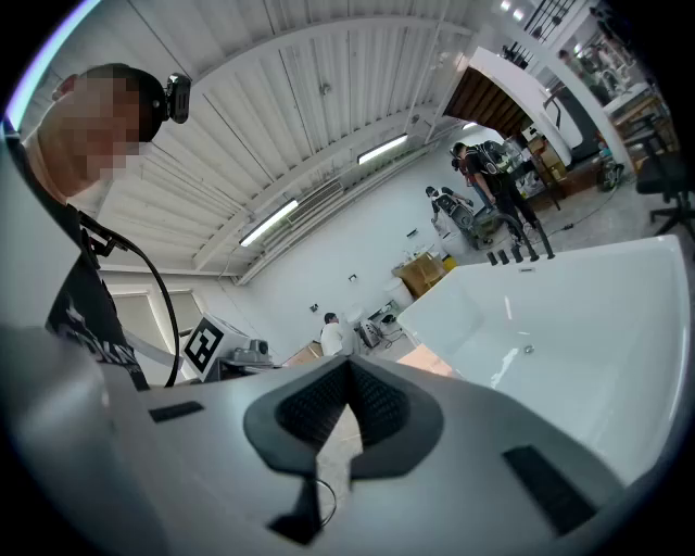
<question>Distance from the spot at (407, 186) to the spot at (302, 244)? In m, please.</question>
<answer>Approximately 2.663 metres.</answer>
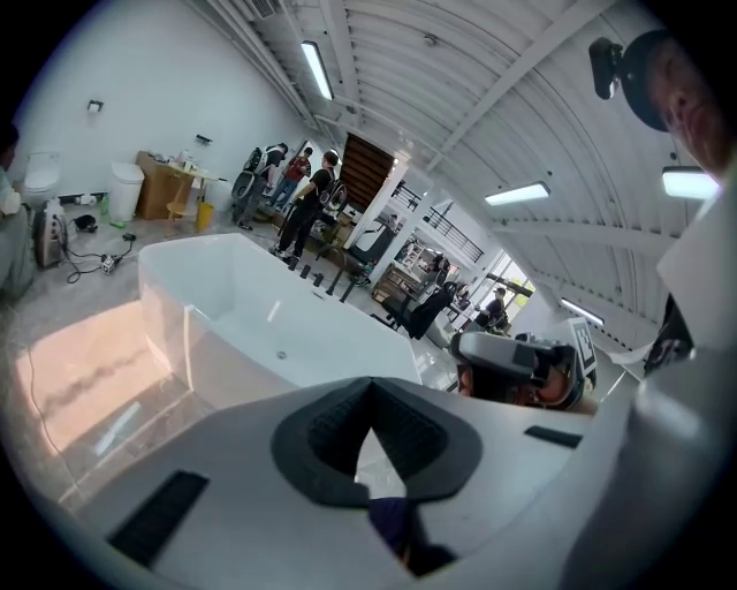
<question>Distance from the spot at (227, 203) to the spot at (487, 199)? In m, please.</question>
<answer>Approximately 3.880 metres.</answer>
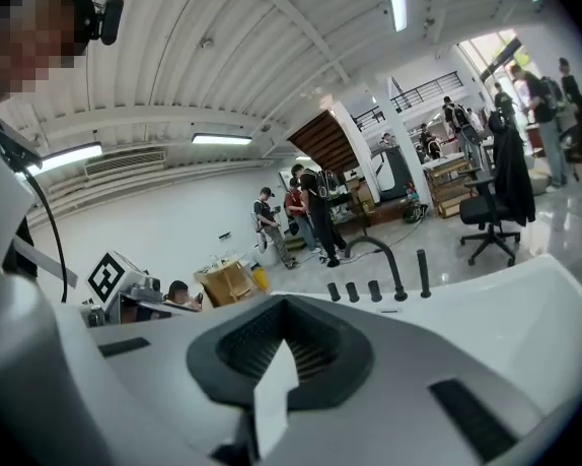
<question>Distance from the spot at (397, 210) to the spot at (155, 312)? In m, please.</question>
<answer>Approximately 2.922 metres.</answer>
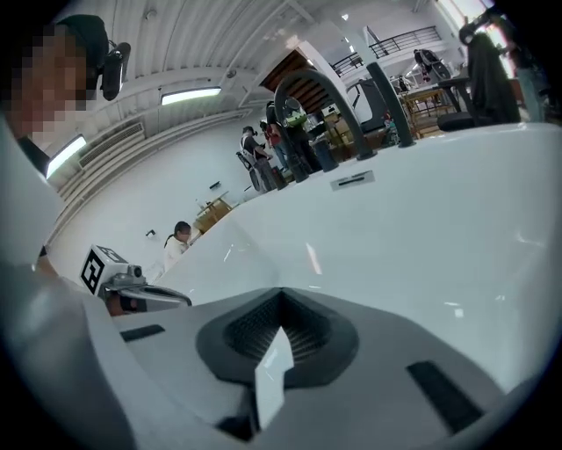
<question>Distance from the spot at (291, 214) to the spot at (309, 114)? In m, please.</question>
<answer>Approximately 3.502 metres.</answer>
